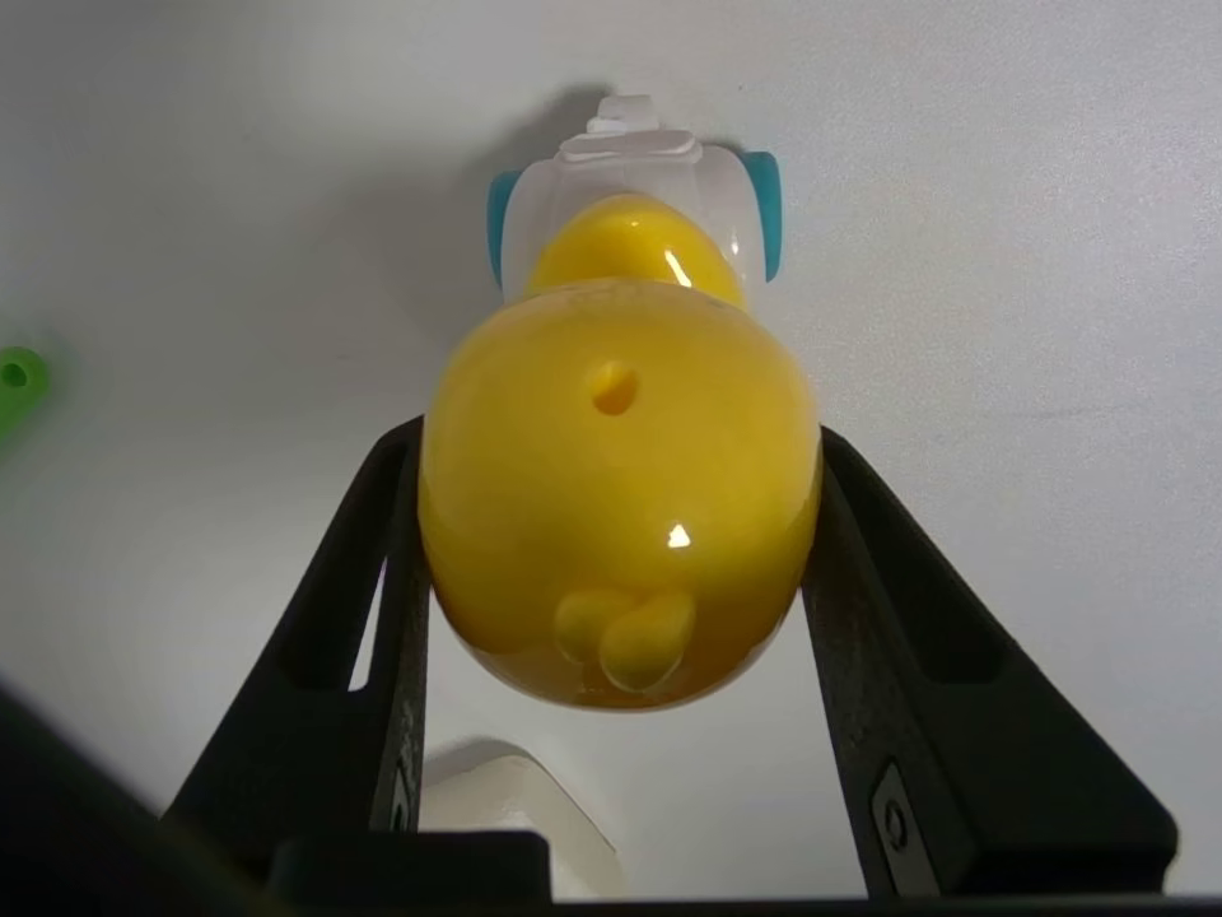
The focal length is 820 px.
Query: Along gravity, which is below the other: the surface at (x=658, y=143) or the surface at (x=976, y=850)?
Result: the surface at (x=658, y=143)
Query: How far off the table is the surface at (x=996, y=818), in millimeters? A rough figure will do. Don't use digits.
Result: one hundred thirty millimetres
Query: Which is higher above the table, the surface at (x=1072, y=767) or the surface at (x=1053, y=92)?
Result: the surface at (x=1072, y=767)
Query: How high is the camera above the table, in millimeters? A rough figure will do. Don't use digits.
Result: one hundred eighty-seven millimetres
